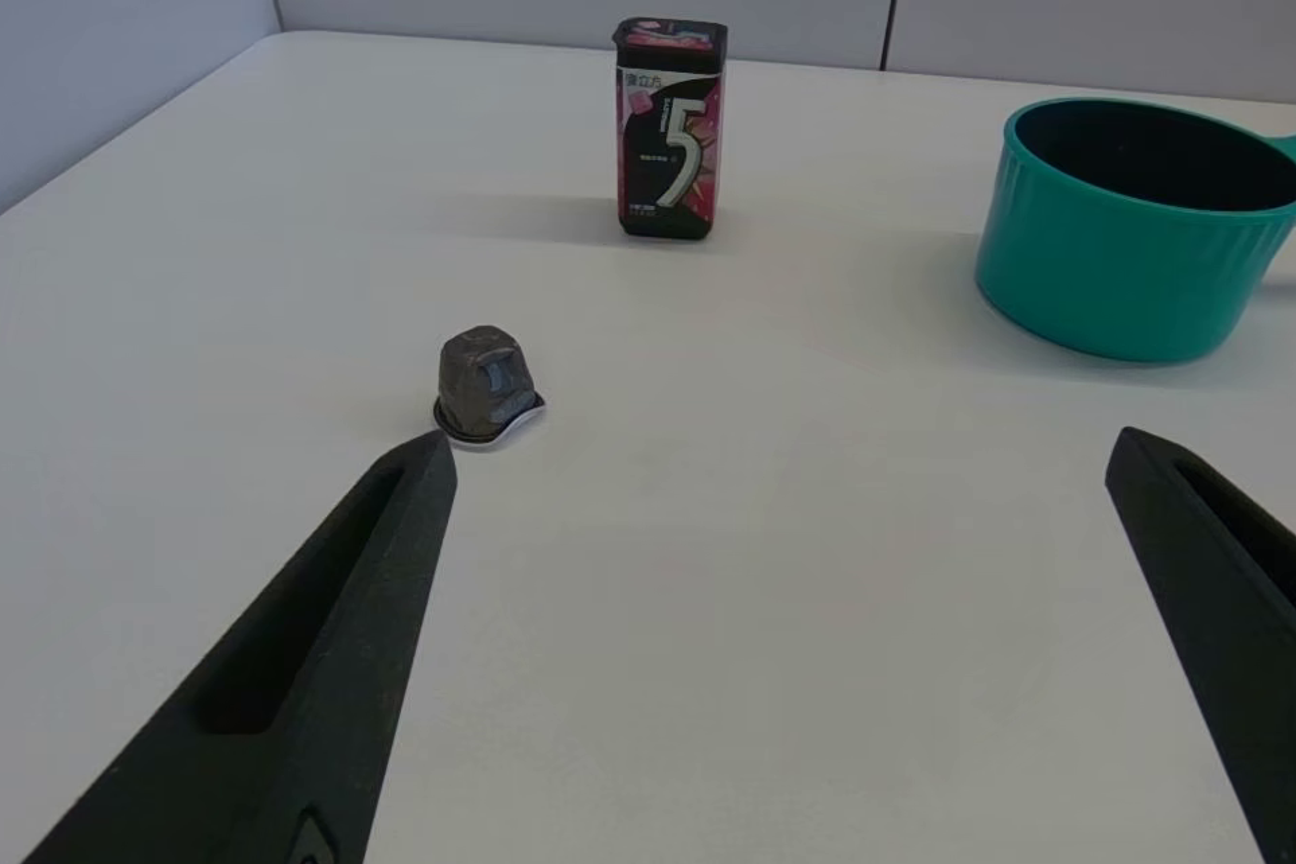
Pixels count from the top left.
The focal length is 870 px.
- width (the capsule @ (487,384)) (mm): 33
